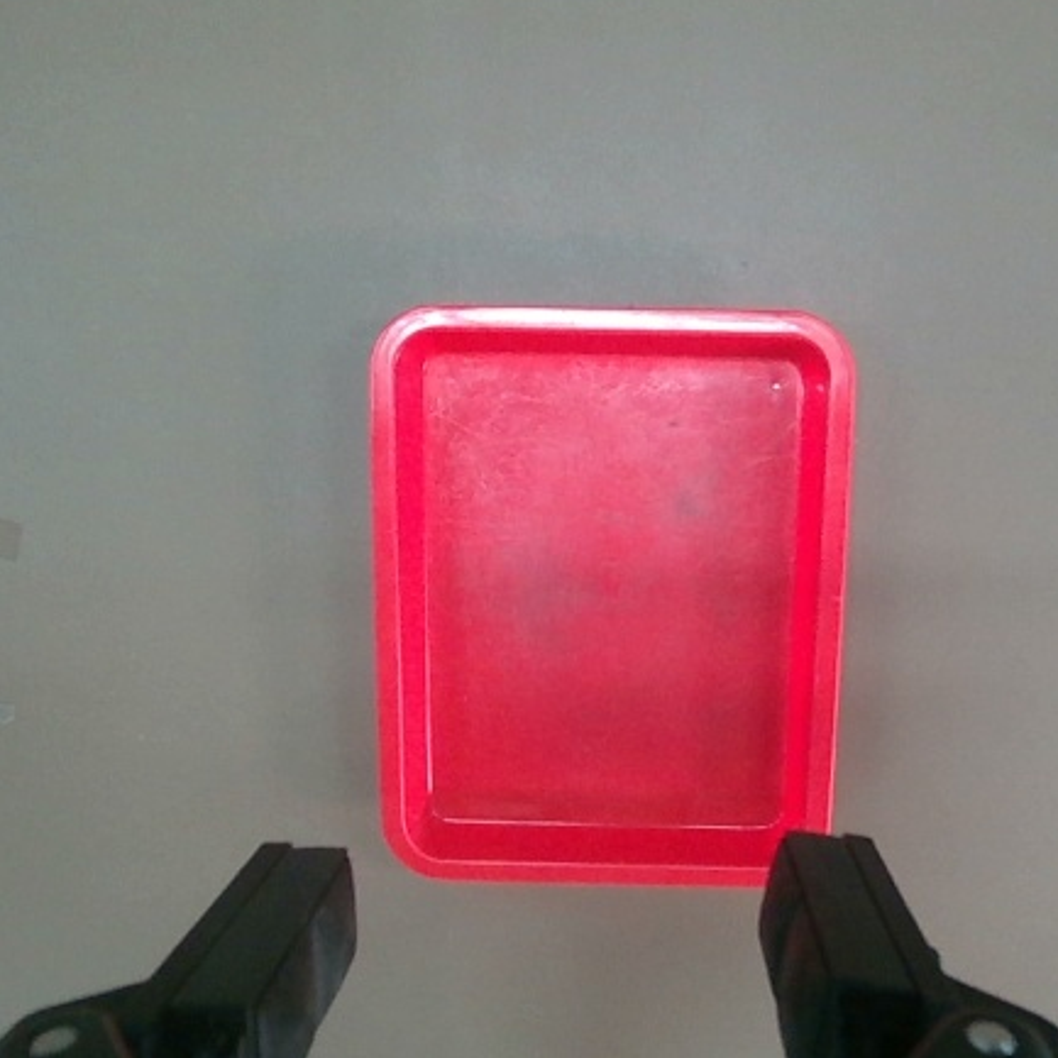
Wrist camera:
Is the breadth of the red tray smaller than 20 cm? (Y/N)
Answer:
N
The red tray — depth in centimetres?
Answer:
Roughly 55.3 cm
